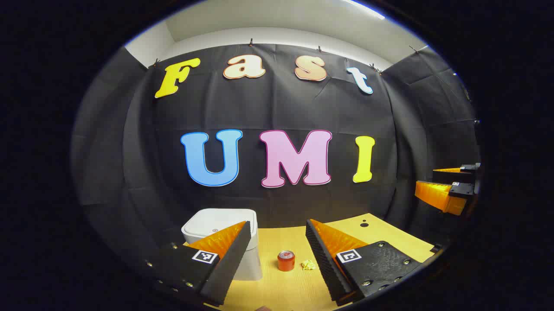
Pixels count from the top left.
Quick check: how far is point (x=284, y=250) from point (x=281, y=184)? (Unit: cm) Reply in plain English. Around 38.2 cm, point to point.
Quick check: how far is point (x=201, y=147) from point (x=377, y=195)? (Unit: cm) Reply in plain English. Around 110.2 cm, point to point.
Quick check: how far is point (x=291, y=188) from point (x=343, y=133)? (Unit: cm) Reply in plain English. Around 43.6 cm, point to point.
